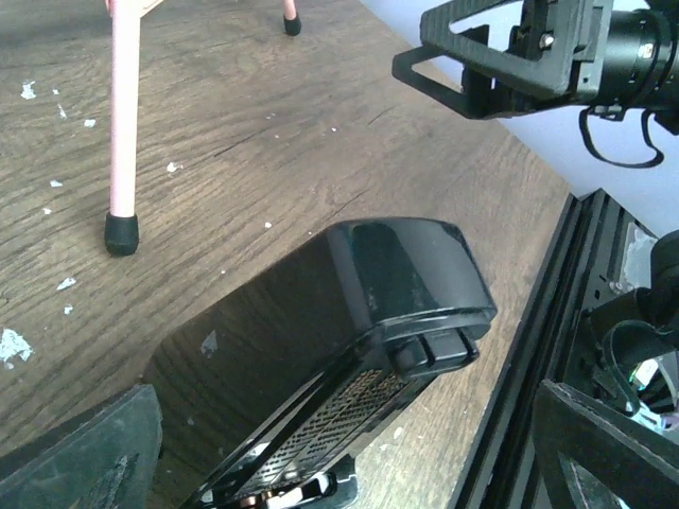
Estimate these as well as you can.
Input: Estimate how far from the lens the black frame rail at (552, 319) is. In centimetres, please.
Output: It's 42.5 cm away.
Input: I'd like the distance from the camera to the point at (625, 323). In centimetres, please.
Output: About 37.7 cm.
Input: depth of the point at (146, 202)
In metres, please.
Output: Estimated at 0.295 m.
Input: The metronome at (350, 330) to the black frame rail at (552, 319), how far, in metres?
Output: 0.408 m or so.
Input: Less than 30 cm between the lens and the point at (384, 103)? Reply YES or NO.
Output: NO
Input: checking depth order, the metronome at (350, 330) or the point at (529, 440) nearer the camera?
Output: The metronome at (350, 330), by the look of it.
